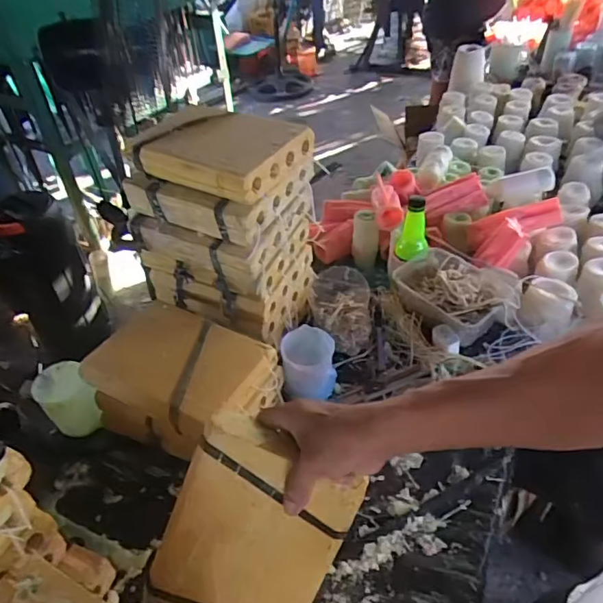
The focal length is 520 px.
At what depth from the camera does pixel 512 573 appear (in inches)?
52.03

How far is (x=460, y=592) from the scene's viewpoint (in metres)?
0.583

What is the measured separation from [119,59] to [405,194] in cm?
87.6

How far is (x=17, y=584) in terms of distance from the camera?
424mm

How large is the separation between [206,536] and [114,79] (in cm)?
132.0

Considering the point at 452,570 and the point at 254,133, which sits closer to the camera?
the point at 452,570

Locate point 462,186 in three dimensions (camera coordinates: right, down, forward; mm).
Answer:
(316, -226, 1022)

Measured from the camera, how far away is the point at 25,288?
1759 millimetres

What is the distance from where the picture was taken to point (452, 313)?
32.26 inches

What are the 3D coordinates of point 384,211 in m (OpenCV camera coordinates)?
(0.155, -0.168, 0.975)

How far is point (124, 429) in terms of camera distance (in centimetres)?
75.1

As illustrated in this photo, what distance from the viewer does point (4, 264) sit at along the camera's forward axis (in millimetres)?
1658

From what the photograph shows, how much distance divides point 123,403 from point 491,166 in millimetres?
915

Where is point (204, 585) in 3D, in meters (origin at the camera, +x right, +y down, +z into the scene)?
(-0.097, 0.284, 0.523)

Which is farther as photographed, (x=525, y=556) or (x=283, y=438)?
(x=525, y=556)

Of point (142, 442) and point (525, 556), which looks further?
point (525, 556)

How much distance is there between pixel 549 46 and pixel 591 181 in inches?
32.56

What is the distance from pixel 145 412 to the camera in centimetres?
67.1

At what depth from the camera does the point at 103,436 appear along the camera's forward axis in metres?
0.776

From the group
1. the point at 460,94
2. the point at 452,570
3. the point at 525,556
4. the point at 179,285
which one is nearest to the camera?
the point at 452,570

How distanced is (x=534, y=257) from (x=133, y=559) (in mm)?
795

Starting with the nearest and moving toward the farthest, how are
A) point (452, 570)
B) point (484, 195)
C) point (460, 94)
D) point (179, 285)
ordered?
point (452, 570) → point (179, 285) → point (484, 195) → point (460, 94)

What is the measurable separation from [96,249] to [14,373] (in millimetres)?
649
